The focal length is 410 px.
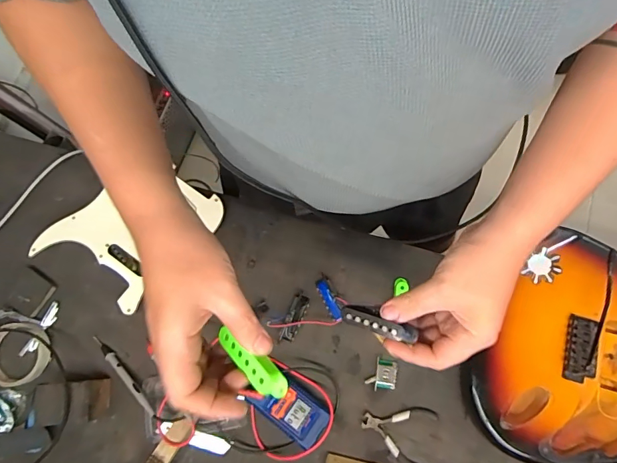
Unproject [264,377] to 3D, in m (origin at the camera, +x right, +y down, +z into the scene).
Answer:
(-0.034, 0.114, 0.317)

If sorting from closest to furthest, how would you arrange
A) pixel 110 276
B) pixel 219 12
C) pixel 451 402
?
1. pixel 219 12
2. pixel 451 402
3. pixel 110 276

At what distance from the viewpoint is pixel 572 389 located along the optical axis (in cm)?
51.7

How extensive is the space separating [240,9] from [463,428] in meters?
0.572

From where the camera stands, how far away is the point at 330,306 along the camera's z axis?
58.9 centimetres

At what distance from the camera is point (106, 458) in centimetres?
55.5

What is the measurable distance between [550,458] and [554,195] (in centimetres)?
35.5

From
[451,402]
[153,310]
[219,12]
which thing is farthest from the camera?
[451,402]

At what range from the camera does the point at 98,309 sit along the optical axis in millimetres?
612

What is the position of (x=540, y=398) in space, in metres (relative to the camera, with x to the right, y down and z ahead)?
(0.305, 0.219, 0.533)

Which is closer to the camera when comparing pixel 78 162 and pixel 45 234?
pixel 45 234

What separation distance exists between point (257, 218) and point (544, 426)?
477 mm

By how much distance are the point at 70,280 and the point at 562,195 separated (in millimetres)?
643

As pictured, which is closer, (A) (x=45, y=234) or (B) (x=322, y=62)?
(B) (x=322, y=62)

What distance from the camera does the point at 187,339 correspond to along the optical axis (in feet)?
0.958

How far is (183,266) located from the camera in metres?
0.302

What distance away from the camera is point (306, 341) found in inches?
22.81

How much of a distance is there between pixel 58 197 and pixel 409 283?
1.885 feet

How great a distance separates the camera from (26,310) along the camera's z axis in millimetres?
595

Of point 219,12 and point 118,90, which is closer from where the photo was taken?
point 219,12

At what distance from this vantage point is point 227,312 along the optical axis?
1.015ft

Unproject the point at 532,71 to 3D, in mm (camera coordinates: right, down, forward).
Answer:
(147, -105, 267)
